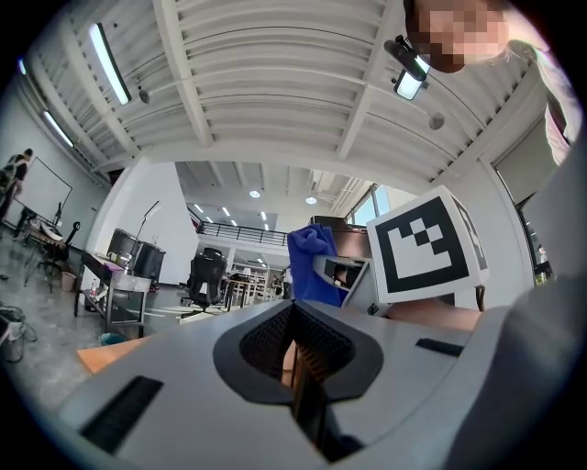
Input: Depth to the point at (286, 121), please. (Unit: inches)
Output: 58.4 in.
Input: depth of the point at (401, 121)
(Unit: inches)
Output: 46.0 in.
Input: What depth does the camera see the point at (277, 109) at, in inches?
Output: 52.5 in.
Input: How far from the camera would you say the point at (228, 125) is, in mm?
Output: 1505 mm.
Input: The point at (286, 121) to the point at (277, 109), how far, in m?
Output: 0.193 m.
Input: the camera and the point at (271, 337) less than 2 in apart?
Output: No.
